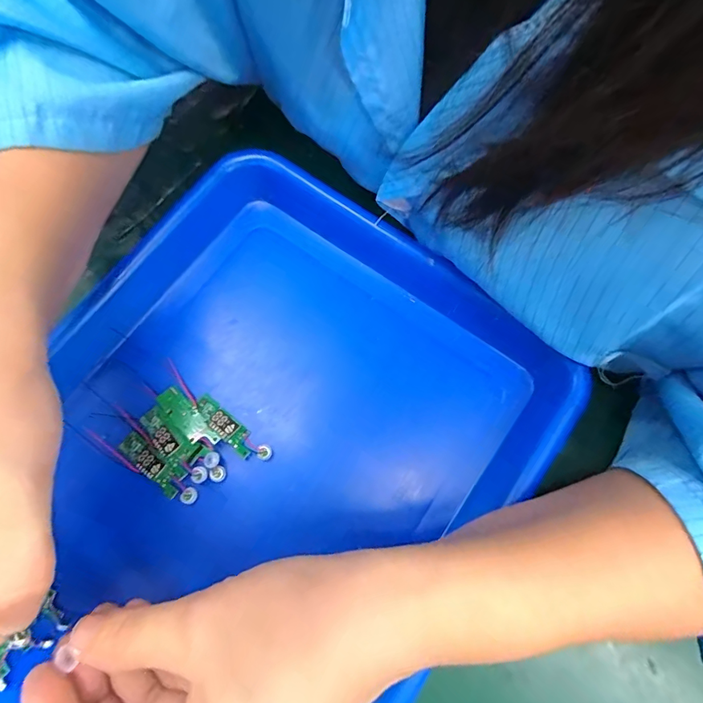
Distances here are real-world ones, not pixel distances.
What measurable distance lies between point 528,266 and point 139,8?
21.1 centimetres

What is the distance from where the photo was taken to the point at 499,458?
0.228 metres

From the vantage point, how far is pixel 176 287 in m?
0.263

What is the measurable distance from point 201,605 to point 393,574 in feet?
0.200

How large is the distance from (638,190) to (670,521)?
0.118 meters

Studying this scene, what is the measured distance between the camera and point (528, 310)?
20.1 centimetres

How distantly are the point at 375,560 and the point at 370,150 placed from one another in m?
0.190

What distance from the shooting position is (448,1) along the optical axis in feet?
0.530

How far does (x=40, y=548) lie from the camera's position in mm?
133

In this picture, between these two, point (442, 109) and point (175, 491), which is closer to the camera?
point (442, 109)

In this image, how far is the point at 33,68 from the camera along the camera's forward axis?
0.181 m

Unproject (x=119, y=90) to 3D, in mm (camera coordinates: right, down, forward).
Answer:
(-107, -120, 198)

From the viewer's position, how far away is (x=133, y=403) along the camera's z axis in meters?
0.238

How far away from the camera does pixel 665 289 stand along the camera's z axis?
0.158 meters

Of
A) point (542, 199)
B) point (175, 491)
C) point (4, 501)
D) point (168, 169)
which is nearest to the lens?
point (4, 501)

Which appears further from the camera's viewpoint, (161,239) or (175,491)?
(161,239)

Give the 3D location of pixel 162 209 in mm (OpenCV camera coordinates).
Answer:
(-128, -96, 290)

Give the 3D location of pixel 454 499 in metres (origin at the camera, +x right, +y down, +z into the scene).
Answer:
(0.055, 0.079, 0.229)

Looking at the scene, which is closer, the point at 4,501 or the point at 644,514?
the point at 4,501

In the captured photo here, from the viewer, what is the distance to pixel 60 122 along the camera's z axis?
7.22 inches

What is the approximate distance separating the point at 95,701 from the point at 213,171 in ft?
0.831

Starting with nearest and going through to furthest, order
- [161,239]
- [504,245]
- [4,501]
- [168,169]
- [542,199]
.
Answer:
[4,501], [542,199], [504,245], [161,239], [168,169]

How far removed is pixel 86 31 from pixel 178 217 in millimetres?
91
